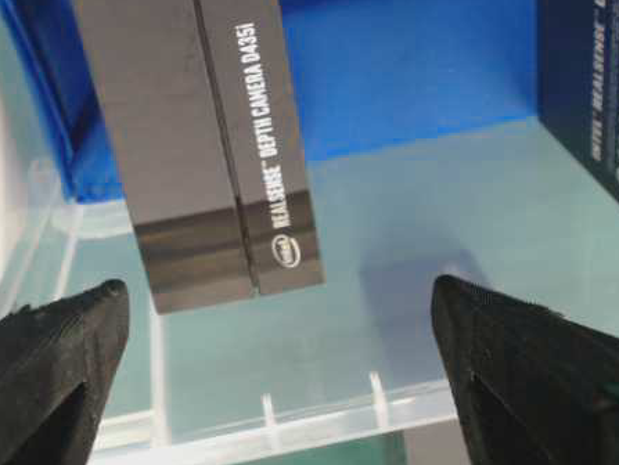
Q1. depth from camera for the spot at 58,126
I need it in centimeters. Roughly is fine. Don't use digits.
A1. Thirty-two centimetres

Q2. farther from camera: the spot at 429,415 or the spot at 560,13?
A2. The spot at 560,13

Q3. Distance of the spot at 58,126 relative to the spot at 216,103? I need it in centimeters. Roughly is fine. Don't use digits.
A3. Ten centimetres

